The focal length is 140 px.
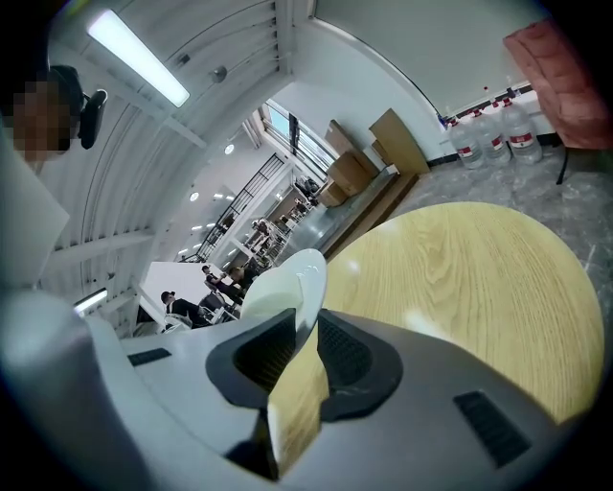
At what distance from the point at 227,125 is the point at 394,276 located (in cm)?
276.8

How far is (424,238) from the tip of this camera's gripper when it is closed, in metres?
0.277

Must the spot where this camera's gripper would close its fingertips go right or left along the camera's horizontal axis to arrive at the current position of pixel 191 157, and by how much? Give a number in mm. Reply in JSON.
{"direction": "left", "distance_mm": 1823}

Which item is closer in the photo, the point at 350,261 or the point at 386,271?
the point at 386,271

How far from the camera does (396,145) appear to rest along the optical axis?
1.674 meters

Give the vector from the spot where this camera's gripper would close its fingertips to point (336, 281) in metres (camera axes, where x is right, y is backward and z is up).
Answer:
(0.088, -0.271, -0.056)

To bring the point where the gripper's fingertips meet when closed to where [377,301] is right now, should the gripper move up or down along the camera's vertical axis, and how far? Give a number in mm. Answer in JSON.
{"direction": "down", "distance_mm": 55}

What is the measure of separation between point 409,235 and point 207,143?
275.6cm

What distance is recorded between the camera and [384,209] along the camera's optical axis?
1773 millimetres

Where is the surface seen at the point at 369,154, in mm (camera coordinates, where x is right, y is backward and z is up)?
(1084, -2183, 1482)

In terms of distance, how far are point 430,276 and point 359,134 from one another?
2772mm

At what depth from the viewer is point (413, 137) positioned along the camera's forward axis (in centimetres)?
138.0

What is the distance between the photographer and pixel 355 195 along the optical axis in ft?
8.218

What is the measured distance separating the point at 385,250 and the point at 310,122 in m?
3.562

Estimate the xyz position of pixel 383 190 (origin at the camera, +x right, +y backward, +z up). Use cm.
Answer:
(118.1, -200.9, 77.3)

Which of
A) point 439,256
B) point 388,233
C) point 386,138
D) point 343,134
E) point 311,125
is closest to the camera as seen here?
point 439,256

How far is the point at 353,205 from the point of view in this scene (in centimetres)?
227.3

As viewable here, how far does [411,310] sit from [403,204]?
6.230ft

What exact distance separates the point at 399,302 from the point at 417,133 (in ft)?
7.170

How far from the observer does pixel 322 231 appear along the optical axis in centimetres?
262.2

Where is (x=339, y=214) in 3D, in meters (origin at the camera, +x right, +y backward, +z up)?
(0.592, -2.532, 0.474)

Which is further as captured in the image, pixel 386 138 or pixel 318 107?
pixel 318 107

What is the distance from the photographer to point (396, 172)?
80.09 inches

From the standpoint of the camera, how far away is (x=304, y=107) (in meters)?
2.371

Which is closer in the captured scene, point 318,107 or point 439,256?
point 439,256

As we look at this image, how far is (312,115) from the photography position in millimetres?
2442

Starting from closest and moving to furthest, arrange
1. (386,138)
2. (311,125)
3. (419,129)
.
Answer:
(419,129)
(386,138)
(311,125)
